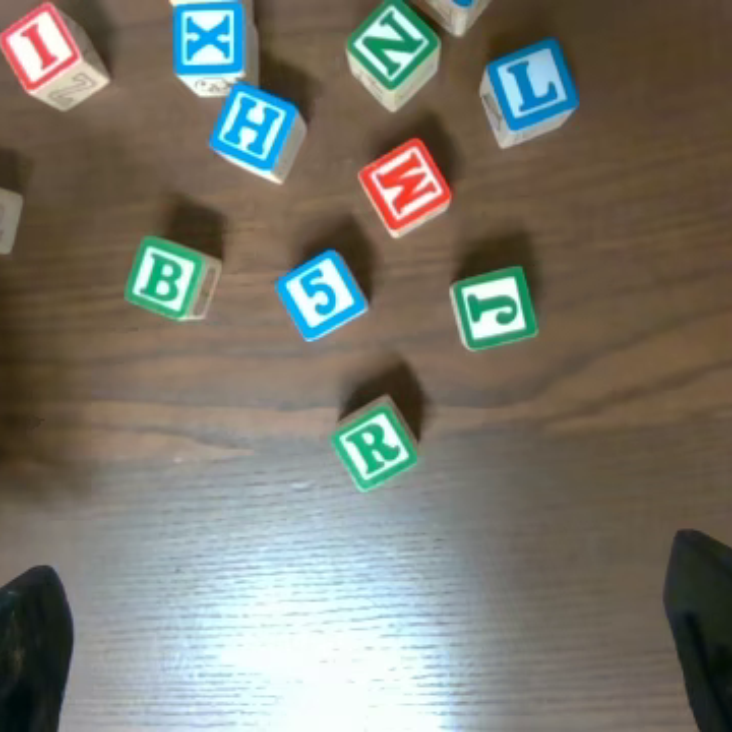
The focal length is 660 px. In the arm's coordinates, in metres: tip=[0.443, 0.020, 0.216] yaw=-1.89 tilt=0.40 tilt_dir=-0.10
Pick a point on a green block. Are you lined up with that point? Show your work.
Green block: at (377, 448)
Where the gripper would land: (387, 426)
Offset right in the picture ≈ -0.005 m
Offset up in the picture ≈ -0.010 m
Picture right, in the arm's axes = (cos(yaw), sin(yaw)) = (cos(-1.89), sin(-1.89)) = (-0.314, -0.949)
Picture up, in the arm's axes = (-sin(yaw), cos(yaw)) = (0.949, -0.314)
Move = offset right · picture right + offset up · picture up = -0.005 · (-0.314, -0.949) + (-0.010) · (0.949, -0.314) = (-0.008, 0.008) m
Target = tip + move = (0.443, 0.020) + (-0.008, 0.008) = (0.435, 0.028) m
Length of the move = √((-0.008)² + 0.008²) = 0.011 m
Lined up (within 0.02 m)? 0.011 < 0.02, so yes
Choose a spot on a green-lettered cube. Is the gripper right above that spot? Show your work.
Green-lettered cube: at (173, 273)
Where the gripper would land: (387, 426)
Offset right in the picture ≈ -0.094 m
Offset up in the picture ≈ 0.066 m
Picture right, in the arm's axes = (cos(yaw), sin(yaw)) = (cos(-1.89), sin(-1.89)) = (-0.314, -0.949)
Picture up, in the arm's axes = (-sin(yaw), cos(yaw)) = (0.949, -0.314)
Move = offset right · picture right + offset up · picture up = -0.094 · (-0.314, -0.949) + 0.066 · (0.949, -0.314) = (0.092, 0.068) m
Target = tip + move = (0.443, 0.020) + (0.092, 0.068) = (0.535, 0.088) m
Length of the move = √(0.092² + 0.068²) = 0.114 m
Lined up (within 0.02 m)? 0.114 ≥ 0.02, so no
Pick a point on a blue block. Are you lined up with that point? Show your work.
Blue block: at (322, 295)
Where the gripper would land: (387, 426)
Offset right in the picture ≈ -0.029 m
Offset up in the picture ≈ 0.056 m
Picture right, in the arm's axes = (cos(yaw), sin(yaw)) = (cos(-1.89), sin(-1.89)) = (-0.314, -0.949)
Picture up, in the arm's axes = (-sin(yaw), cos(yaw)) = (0.949, -0.314)
Move = offset right · picture right + offset up · picture up = -0.029 · (-0.314, -0.949) + 0.056 · (0.949, -0.314) = (0.062, 0.010) m
Target = tip + move = (0.443, 0.020) + (0.062, 0.010) = (0.505, 0.030) m
Length of the move = √(0.062² + 0.010²) = 0.063 m
Lined up (within 0.02 m)? 0.063 ≥ 0.02, so no
